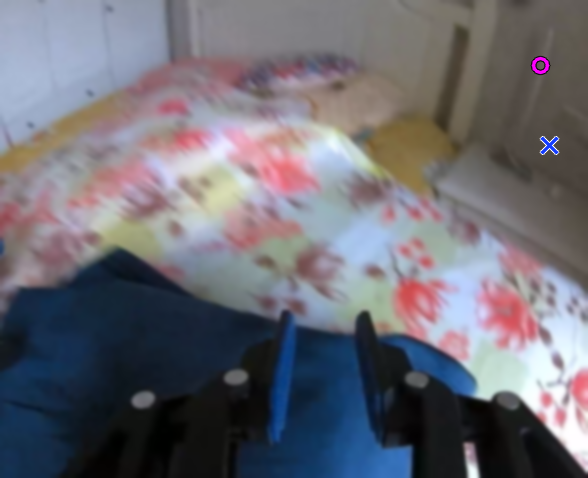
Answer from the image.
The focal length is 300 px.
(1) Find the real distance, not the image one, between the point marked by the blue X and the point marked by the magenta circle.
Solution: 10.5 inches
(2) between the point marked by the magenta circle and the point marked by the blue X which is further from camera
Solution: the point marked by the blue X
